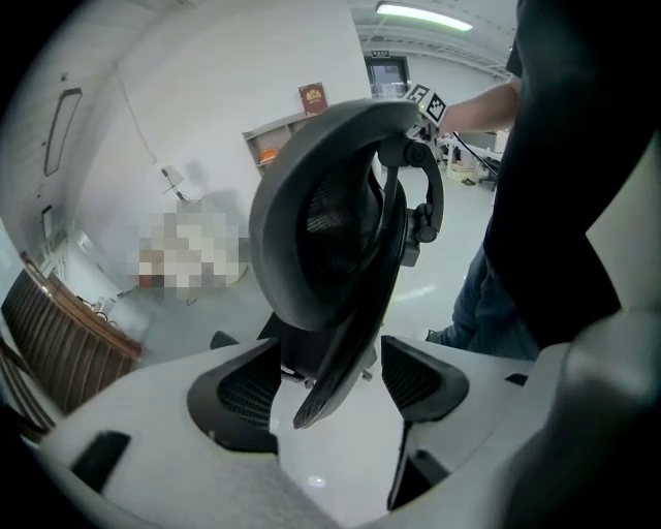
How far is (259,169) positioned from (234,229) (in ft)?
2.520

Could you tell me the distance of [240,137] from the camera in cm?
93.4

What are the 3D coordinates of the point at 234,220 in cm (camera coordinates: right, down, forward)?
(-99.6, -43.6, 144.8)

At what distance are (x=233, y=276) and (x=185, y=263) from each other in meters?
0.624

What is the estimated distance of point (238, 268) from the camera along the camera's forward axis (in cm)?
135.6

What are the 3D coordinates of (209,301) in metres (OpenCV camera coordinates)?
(-1.192, 0.382, 1.282)

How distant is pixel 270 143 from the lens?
3.311ft

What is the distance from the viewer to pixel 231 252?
1.297 metres

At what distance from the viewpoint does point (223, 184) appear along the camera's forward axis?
1.175 meters

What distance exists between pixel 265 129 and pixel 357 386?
193.0cm

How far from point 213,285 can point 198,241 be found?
24.26 inches

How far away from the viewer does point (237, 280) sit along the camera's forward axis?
1377mm

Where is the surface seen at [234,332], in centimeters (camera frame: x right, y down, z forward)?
(-72.9, 53.3, 102.3)

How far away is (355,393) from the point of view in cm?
80.3

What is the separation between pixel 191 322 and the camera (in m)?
1.140

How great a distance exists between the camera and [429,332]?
900 mm

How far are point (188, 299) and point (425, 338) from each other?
2.266 metres
